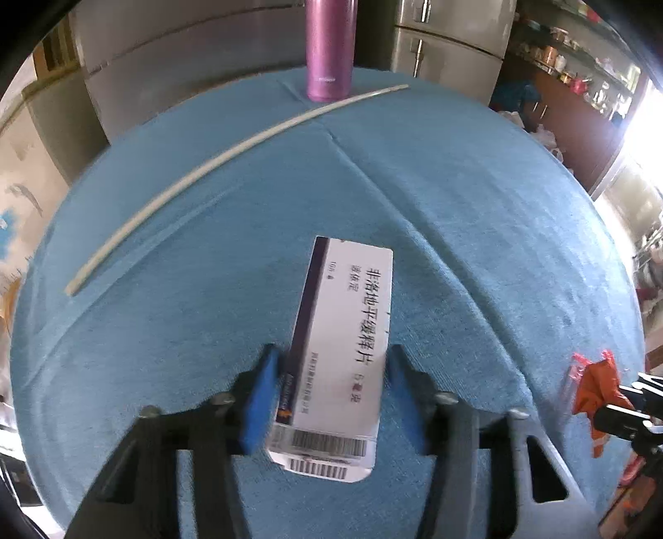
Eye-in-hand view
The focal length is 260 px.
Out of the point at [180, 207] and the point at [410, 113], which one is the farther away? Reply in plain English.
In this photo, of the point at [180, 207] and the point at [410, 113], the more distant one is the point at [410, 113].
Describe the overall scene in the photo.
A round table with a blue cover holds a small white box with Chinese writing, a long thin pale stick and a shiny pink cylinder. Dark gripper jaws reach in from the bottom edge, and a crumpled orange-red item lies near the right side with another dark gripper-like device. Behind the table are a silver fridge and shelves filled with assorted items.
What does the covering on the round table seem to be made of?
Fabric
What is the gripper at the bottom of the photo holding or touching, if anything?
Its jaws are on either side of a small white medicine box, which it seems to be gripping or about to grip.
